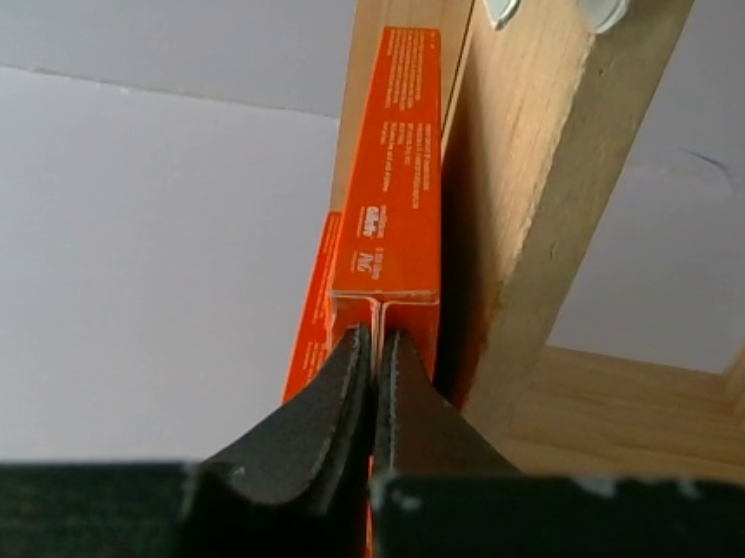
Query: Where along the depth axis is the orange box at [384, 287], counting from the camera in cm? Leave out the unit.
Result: 13.9
